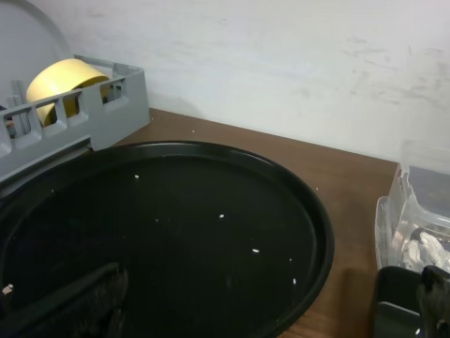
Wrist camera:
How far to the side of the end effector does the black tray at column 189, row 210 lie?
Left 10.4 centimetres.
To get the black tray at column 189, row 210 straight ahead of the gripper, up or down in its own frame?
Down.
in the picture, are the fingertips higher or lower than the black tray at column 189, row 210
Lower.
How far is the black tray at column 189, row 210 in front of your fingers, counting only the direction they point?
25.4 centimetres.
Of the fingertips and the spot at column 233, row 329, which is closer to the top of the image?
The fingertips.
